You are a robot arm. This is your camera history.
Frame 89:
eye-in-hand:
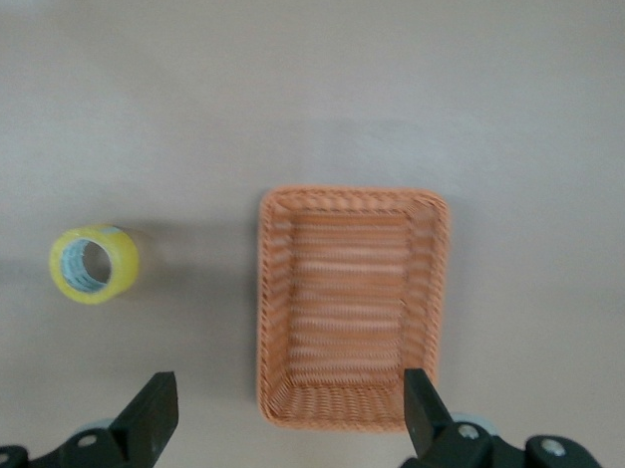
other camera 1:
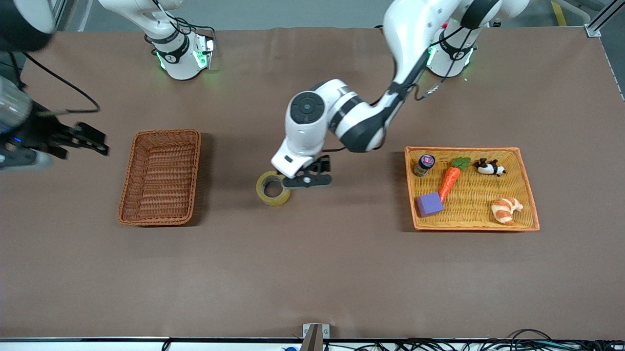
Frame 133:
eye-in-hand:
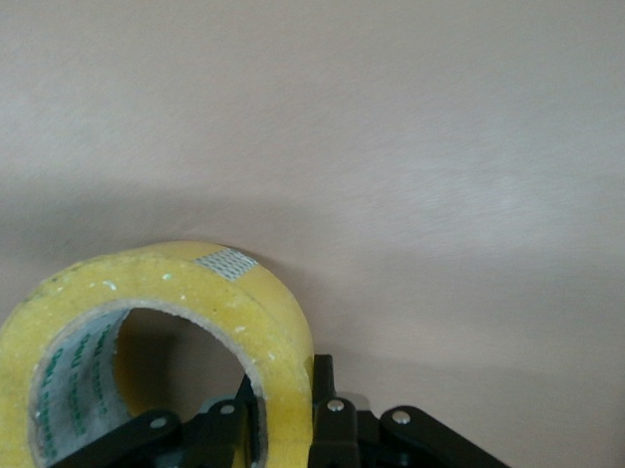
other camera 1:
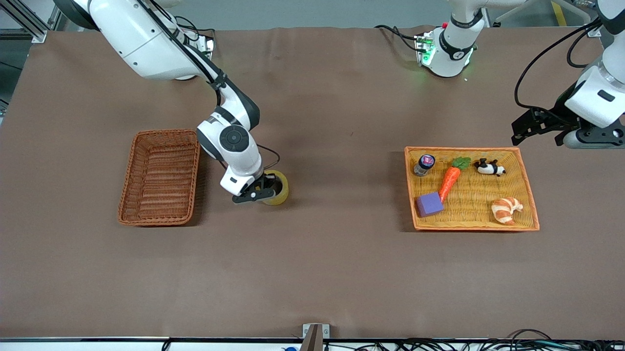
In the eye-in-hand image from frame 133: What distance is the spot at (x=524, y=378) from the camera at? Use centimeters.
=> 18.0 cm
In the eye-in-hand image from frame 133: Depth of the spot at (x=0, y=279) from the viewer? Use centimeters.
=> 17.1 cm
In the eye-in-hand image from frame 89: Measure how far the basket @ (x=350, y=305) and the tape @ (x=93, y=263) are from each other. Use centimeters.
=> 40.2 cm
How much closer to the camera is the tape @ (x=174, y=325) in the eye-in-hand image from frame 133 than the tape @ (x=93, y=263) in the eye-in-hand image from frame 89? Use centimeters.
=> 42.0 cm
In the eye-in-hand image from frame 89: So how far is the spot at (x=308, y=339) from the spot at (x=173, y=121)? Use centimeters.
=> 37.8 cm
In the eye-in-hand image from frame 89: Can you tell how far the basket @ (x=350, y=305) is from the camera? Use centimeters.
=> 57.5 cm
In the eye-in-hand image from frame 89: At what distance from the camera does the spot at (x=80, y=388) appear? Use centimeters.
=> 61.9 cm
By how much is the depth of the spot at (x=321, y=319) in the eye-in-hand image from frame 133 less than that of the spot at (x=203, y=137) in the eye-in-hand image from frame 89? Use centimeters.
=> 38.2 cm
